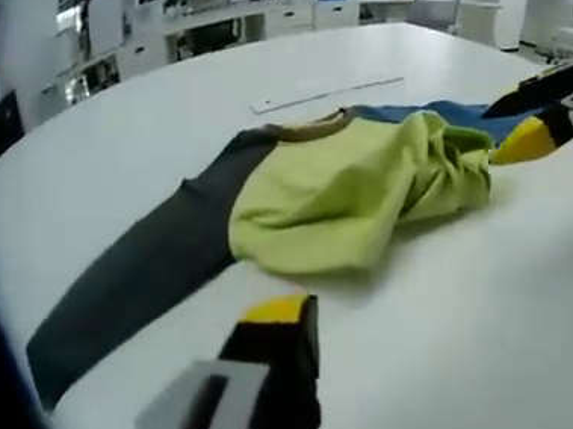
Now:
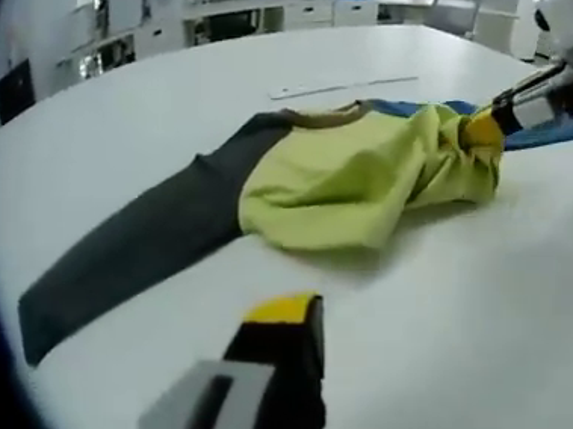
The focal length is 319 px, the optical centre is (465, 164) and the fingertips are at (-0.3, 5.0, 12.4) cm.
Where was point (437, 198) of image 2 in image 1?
[430, 212]
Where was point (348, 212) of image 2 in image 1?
[339, 229]
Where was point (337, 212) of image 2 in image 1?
[328, 230]
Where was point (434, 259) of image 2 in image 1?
[430, 272]
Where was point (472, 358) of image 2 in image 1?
[473, 370]
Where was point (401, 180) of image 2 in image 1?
[392, 194]
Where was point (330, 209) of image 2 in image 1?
[320, 227]
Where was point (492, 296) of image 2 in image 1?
[491, 306]
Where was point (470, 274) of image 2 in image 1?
[468, 285]
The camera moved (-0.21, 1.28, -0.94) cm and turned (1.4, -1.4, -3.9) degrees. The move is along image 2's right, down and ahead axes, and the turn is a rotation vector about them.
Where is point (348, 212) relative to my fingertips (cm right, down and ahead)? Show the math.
Same point in image 1: (339, 229)
Lens distortion: too large to triangulate
Estimated depth ~ 25.3 cm
Right of the camera ~ -9.8 cm
Down from the camera ~ 4.0 cm
Offset = (right, down, depth) - fingertips = (-9.8, 4.0, 25.3) - (-0.3, 5.0, 12.4) = (-9.5, -1.0, 12.9) cm
If I closed now, would that point be between the fingertips? no
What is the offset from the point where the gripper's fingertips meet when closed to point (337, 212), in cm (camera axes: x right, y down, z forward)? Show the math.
Same point in image 1: (328, 230)
Lens distortion: too large to triangulate
Estimated depth ~ 25.0 cm
Right of the camera ~ -10.7 cm
Down from the camera ~ 4.0 cm
Offset = (right, down, depth) - fingertips = (-10.7, 4.0, 25.0) - (-0.3, 5.0, 12.4) = (-10.4, -1.0, 12.6) cm
If I closed now, would that point be between the fingertips? no
